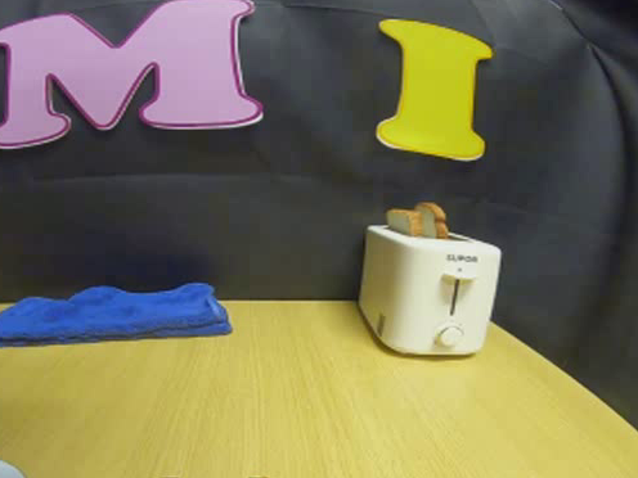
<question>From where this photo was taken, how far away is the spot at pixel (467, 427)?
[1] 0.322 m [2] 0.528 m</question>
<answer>1</answer>
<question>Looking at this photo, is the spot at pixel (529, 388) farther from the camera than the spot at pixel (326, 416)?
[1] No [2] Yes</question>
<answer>2</answer>
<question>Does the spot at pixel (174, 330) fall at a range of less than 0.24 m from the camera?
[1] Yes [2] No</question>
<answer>2</answer>
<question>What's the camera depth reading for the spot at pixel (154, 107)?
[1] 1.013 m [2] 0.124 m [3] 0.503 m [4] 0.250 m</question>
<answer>3</answer>
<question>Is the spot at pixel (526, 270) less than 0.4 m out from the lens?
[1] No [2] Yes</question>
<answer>1</answer>
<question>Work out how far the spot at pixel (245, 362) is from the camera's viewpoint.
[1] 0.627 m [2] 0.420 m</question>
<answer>2</answer>
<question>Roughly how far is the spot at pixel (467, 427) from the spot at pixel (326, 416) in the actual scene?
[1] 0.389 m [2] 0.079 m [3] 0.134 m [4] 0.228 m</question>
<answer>3</answer>
